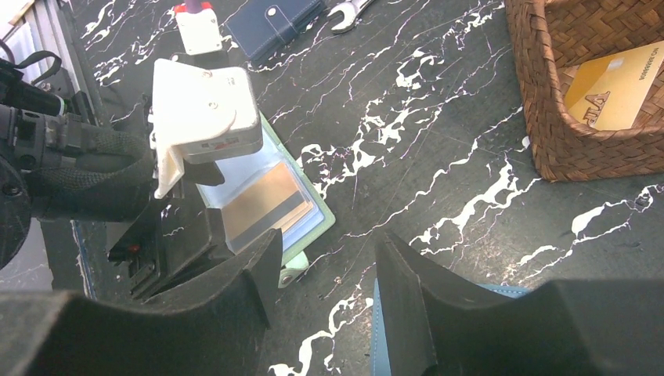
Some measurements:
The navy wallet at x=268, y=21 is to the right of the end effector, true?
No.
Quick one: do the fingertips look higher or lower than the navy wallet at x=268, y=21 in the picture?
Lower.
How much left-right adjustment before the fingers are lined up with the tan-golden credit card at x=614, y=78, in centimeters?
20 centimeters right.
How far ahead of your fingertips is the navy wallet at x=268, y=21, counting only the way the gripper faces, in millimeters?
298 millimeters.
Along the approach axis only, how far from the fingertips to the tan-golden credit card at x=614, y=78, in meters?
0.12 meters.
